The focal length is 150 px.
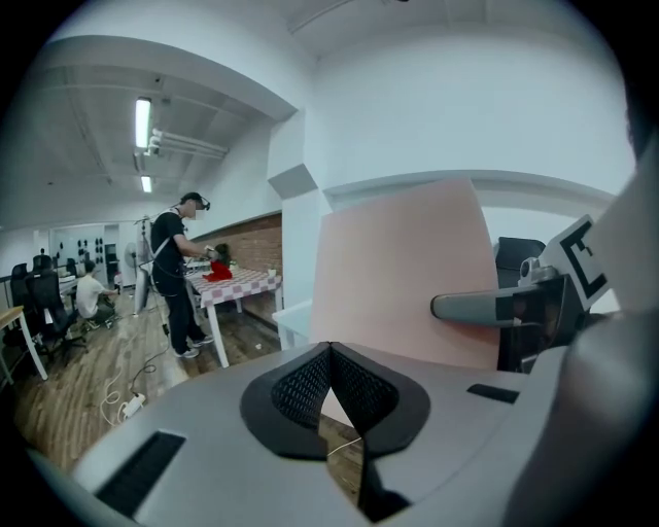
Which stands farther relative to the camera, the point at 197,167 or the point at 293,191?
the point at 197,167

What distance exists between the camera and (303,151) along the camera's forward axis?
894mm

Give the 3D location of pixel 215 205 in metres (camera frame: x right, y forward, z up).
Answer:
(-2.138, 2.430, 1.119)

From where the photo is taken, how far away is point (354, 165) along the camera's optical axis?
890mm

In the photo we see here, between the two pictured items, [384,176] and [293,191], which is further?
[293,191]

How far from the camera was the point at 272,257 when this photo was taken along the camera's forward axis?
172.9cm

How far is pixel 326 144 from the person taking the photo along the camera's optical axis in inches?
38.51

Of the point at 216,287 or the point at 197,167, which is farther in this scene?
the point at 197,167

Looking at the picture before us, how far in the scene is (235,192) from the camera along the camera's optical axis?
193.3cm

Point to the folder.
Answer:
[403, 277]

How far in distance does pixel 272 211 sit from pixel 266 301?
3.684 ft

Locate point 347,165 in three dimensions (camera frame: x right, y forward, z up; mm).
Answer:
(115, 916, 656)

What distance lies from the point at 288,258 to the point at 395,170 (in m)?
1.004

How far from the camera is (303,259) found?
1175mm

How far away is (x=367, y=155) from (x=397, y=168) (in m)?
0.218

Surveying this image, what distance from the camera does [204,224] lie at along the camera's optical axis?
115.50 inches

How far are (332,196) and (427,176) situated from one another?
0.689m

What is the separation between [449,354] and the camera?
0.126 meters
